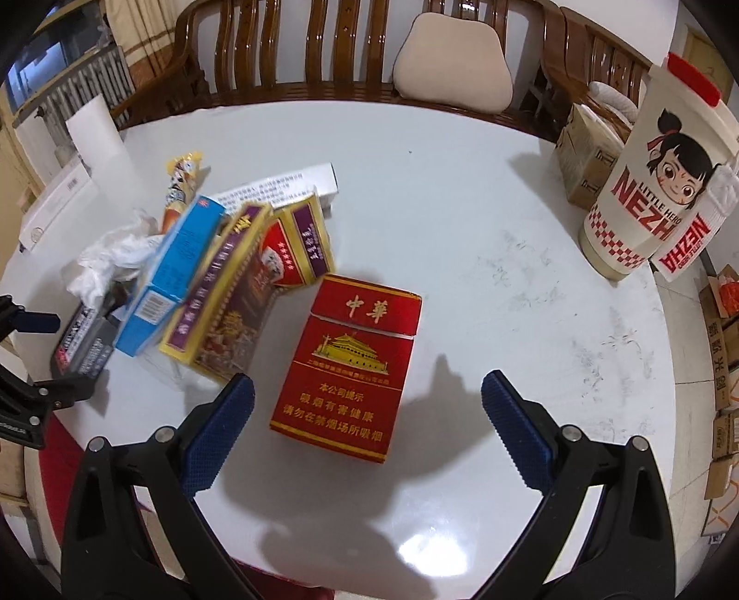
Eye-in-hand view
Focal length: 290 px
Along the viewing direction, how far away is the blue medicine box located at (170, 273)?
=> 9.4 centimetres.
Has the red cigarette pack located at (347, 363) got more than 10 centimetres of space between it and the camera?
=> Yes
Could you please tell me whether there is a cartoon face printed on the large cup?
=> Yes, the large cup has a cartoon face printed on it.
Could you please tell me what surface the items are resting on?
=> A glossy white table.
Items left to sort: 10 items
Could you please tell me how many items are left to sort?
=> There are 10 items left to sort.
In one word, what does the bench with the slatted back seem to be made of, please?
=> Wood.
